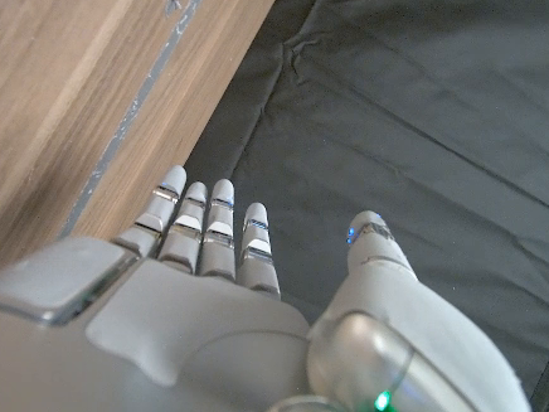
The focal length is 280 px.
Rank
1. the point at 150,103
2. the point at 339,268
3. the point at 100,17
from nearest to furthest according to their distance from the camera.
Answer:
1. the point at 100,17
2. the point at 150,103
3. the point at 339,268

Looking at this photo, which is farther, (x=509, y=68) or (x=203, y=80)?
(x=509, y=68)

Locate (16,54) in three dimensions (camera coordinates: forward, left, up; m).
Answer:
(0.124, 0.123, 0.067)

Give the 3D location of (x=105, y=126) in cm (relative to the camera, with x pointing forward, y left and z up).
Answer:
(21.8, 13.9, 6.0)

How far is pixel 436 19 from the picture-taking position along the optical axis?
1.976 ft

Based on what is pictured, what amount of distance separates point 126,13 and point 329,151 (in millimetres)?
427

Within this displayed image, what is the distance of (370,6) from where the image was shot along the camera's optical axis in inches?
22.97

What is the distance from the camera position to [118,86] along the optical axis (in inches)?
8.27

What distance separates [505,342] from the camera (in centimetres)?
61.9

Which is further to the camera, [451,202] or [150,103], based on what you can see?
[451,202]

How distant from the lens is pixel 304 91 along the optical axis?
1.812 ft

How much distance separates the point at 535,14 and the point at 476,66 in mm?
159

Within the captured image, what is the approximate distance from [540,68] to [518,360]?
555 mm

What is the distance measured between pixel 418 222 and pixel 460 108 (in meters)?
0.225

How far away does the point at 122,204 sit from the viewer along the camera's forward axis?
1.063ft

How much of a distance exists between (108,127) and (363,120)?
0.472 metres

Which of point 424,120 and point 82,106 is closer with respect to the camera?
point 82,106

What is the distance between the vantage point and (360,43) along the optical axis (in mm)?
575

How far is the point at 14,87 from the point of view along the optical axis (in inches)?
5.08

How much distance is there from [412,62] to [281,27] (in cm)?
26.7

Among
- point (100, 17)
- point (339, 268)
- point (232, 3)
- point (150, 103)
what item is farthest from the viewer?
point (339, 268)

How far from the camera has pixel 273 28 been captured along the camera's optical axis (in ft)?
1.803

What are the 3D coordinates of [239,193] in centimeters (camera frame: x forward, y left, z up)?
(52.7, 6.8, 2.1)
